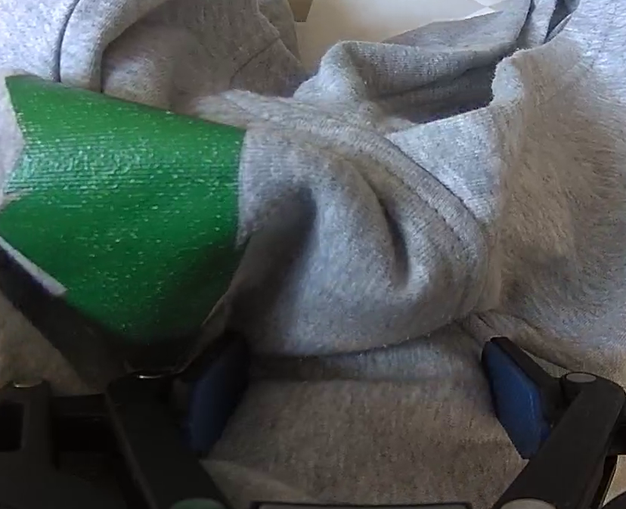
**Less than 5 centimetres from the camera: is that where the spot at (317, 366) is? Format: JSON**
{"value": false}

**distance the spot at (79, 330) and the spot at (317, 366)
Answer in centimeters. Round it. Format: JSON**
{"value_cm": 5}

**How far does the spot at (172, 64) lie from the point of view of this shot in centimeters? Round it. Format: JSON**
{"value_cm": 13}

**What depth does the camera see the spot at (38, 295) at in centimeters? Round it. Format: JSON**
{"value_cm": 10}

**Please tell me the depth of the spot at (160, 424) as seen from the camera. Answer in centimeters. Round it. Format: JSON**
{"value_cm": 8}

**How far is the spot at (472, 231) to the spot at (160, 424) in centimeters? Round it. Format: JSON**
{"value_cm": 7}

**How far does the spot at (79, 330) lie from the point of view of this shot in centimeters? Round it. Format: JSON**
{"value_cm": 11}

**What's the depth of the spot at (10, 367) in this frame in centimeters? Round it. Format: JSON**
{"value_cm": 10}

